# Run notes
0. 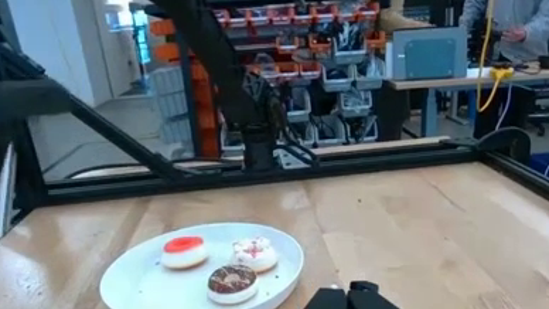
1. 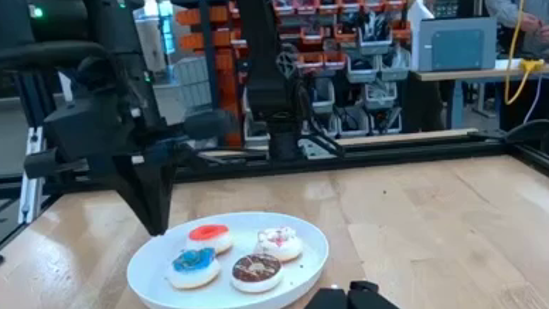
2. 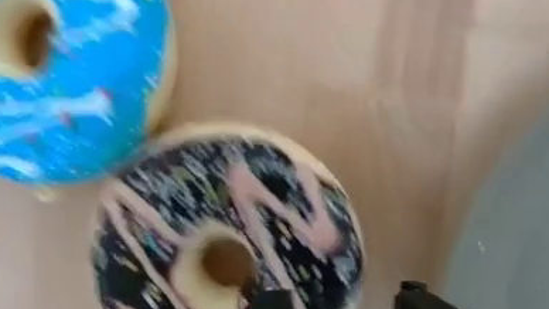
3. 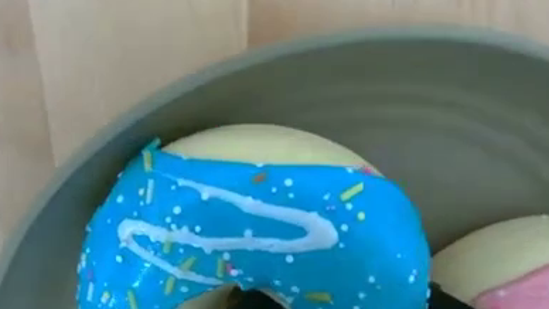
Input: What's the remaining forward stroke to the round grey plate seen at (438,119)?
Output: About 0.9 inches.
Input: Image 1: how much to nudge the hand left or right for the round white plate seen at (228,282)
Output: Left by 3.1 inches.
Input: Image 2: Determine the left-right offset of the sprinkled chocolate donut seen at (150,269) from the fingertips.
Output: Left by 2.1 inches.
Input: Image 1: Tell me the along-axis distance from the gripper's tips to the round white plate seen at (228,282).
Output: About 11.5 inches.
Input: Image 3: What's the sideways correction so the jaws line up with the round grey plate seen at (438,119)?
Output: Right by 1.0 inches.
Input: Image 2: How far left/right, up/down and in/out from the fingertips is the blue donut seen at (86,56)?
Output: Left by 2.7 inches, then up by 2.1 inches, then forward by 1.3 inches.
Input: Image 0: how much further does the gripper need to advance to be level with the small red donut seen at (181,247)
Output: About 13.5 inches.
